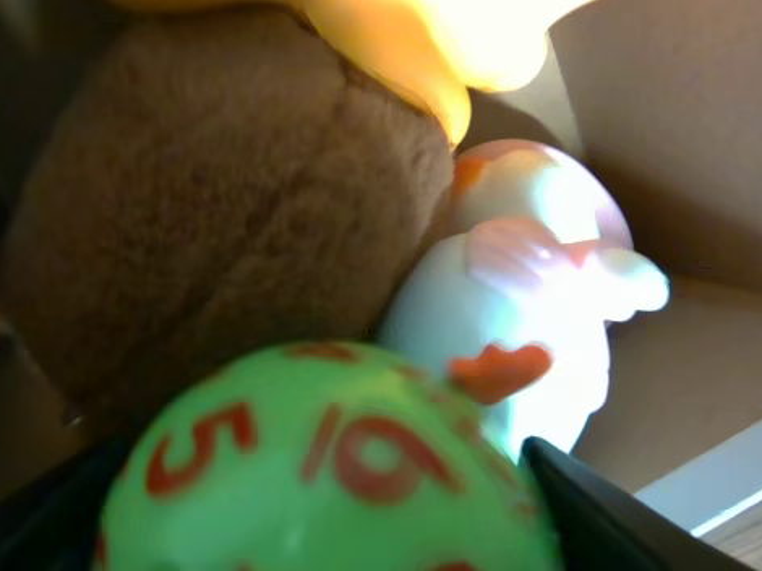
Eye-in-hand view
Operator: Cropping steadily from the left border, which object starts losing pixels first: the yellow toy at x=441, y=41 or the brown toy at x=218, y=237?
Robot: The brown toy
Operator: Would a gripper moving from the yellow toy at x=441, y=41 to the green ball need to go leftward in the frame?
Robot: Yes
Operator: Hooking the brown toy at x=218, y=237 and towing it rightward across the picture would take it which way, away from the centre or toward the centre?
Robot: Toward the centre
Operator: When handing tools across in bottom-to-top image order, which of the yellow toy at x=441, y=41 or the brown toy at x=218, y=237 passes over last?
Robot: The yellow toy
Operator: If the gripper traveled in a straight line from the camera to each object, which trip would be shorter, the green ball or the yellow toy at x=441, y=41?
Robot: The green ball
